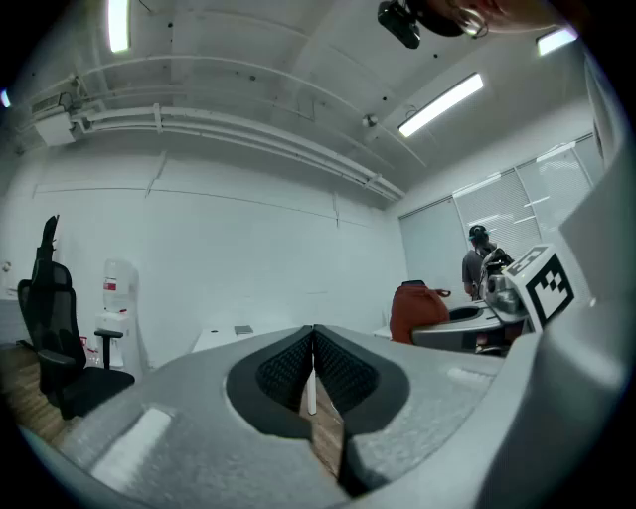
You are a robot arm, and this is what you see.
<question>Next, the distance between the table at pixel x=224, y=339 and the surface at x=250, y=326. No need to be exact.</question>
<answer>approx 0.4 m</answer>
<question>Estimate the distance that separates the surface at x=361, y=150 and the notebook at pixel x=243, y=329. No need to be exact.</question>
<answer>About 3.4 m, straight-line.</answer>
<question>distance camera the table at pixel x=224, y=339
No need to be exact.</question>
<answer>About 0.9 m from the camera.</answer>
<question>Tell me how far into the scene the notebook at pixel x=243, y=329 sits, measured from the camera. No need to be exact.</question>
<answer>I'd say 1.2 m.</answer>
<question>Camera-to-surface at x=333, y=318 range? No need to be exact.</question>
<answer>The depth is 1.9 m.</answer>
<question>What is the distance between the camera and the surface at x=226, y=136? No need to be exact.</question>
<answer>Roughly 1.3 m.</answer>
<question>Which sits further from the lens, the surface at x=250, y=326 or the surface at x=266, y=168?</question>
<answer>It's the surface at x=266, y=168.</answer>
